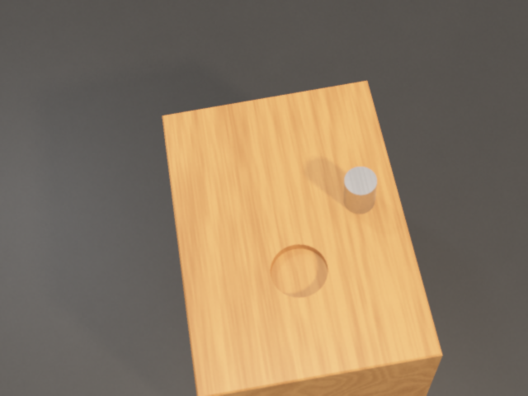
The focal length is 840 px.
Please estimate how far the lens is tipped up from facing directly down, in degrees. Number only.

28

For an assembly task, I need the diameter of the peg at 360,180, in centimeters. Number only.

1.0

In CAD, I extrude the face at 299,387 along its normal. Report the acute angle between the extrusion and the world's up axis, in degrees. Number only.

90

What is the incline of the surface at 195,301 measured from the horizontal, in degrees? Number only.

0

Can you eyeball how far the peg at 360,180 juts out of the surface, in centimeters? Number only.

1.3

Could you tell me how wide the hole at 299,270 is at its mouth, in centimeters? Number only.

1.8

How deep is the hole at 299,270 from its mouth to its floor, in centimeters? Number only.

0.3

